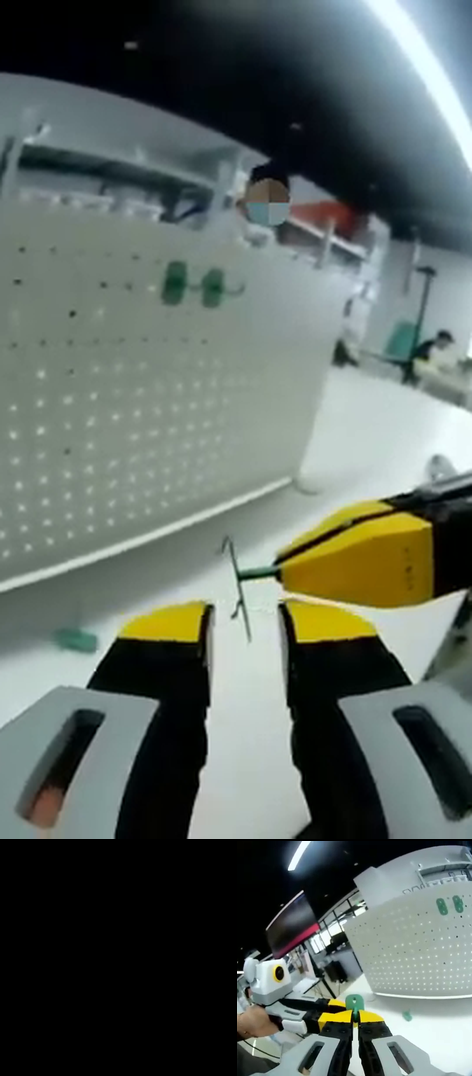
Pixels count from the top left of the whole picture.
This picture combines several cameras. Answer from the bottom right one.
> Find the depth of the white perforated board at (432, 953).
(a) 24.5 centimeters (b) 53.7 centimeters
a
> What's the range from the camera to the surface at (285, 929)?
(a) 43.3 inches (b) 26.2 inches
b
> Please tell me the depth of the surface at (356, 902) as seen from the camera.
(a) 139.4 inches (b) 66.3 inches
a
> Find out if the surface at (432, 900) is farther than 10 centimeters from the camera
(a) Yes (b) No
a
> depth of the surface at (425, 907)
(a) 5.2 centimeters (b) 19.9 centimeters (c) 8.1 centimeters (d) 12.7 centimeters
b
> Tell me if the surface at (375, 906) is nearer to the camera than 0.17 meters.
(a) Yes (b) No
b
